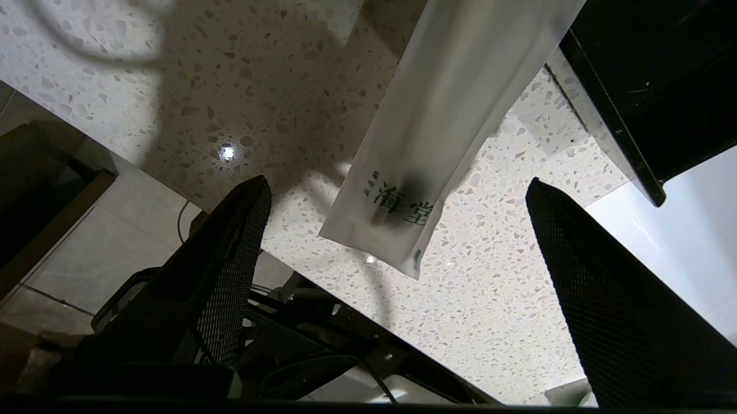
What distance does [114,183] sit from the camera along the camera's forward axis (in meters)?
1.104

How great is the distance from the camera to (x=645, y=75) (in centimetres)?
14.4

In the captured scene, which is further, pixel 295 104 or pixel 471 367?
pixel 471 367

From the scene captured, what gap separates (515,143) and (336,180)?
87 mm

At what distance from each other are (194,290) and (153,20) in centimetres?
11.6

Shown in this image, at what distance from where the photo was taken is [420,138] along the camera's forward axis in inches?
4.35

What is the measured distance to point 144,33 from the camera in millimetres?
143

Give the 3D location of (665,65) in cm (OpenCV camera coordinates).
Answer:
(11.3, -5.5, 14.1)

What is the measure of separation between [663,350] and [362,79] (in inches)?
5.21

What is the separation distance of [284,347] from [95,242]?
117.7cm

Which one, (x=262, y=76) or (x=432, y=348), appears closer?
(x=262, y=76)

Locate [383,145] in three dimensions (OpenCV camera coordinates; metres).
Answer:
(0.005, -0.020, 0.116)

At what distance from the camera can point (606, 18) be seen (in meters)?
0.130

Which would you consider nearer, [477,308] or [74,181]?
[477,308]

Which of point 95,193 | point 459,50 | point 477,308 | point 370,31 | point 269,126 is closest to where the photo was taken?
point 459,50

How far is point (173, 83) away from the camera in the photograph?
0.508 feet

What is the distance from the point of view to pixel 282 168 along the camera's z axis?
181 mm

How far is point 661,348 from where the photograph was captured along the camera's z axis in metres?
0.070

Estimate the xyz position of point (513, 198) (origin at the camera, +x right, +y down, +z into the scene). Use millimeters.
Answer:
(76, -6, 196)

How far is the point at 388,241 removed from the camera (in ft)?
0.423

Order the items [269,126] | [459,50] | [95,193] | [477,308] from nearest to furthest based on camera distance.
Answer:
1. [459,50]
2. [269,126]
3. [477,308]
4. [95,193]

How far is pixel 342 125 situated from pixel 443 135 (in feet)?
0.232

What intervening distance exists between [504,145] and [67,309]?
179.6 cm
